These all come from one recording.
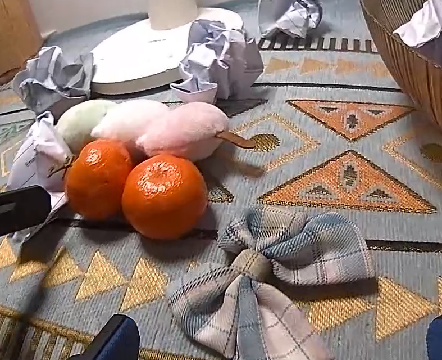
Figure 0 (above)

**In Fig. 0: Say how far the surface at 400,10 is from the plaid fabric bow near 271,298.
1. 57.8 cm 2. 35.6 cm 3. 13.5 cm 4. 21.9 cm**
4

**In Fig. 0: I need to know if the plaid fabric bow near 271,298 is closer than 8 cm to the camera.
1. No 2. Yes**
1

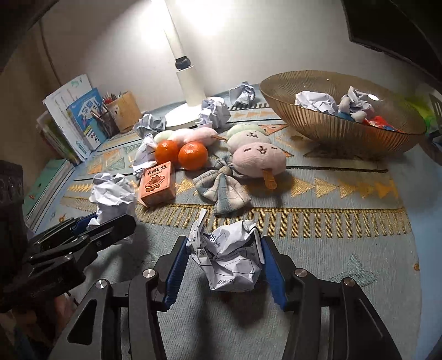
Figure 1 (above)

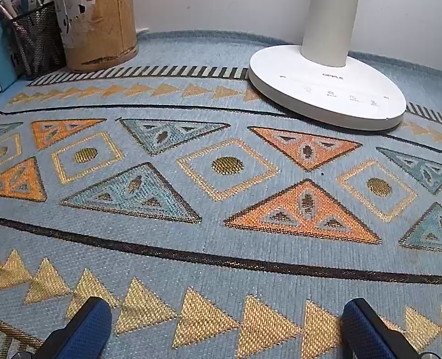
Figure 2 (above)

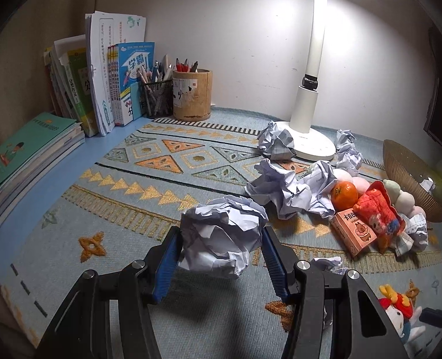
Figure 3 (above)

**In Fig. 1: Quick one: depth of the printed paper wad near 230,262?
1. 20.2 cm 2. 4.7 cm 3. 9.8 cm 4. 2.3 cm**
3

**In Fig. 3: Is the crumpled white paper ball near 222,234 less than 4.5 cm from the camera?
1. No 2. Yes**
1

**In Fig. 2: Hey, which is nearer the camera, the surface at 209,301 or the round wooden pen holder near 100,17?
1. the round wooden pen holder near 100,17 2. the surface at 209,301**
2

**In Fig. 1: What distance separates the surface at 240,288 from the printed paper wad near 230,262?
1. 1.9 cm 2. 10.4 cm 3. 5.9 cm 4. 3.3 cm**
1

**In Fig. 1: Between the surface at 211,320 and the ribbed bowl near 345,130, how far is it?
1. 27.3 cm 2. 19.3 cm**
2

